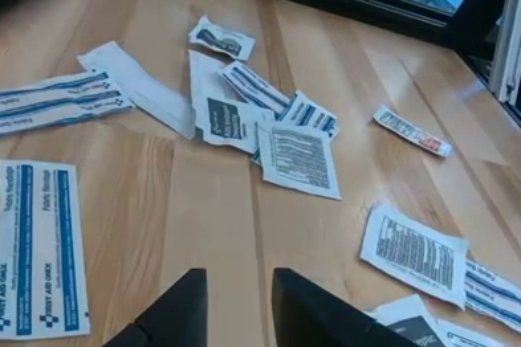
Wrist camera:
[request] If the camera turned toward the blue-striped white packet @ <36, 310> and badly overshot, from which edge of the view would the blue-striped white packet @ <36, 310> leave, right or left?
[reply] right
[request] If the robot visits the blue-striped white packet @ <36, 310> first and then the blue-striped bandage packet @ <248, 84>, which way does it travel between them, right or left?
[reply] right
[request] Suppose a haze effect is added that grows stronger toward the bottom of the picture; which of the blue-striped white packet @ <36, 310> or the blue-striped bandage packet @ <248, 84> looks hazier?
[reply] the blue-striped white packet
